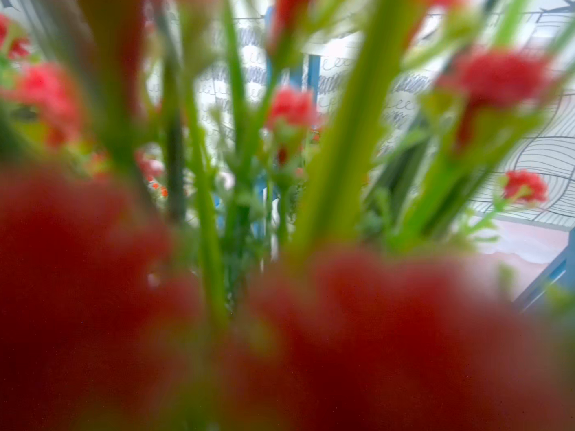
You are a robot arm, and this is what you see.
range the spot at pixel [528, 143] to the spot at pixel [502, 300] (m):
0.53
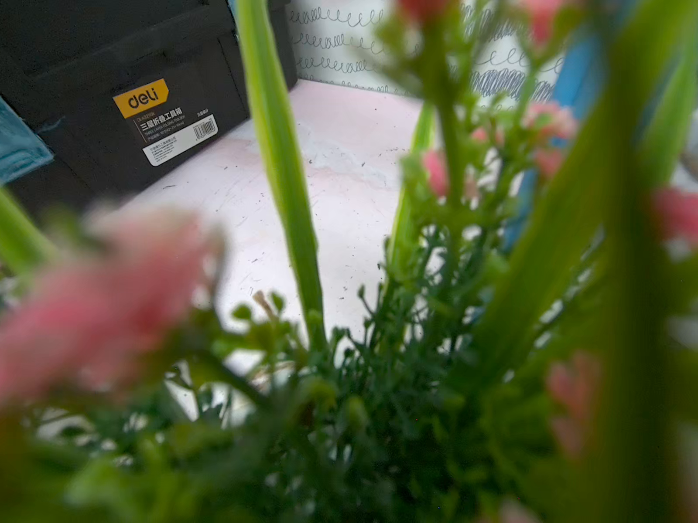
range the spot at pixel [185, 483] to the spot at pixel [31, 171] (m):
0.28
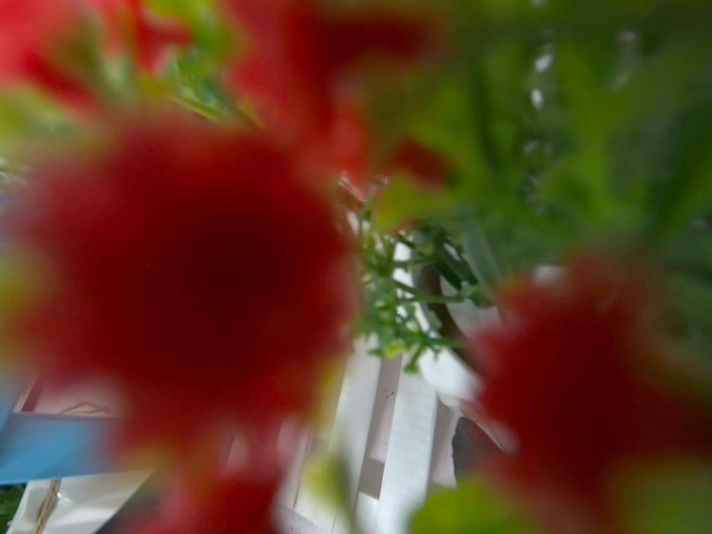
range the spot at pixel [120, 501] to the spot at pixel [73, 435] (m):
0.12
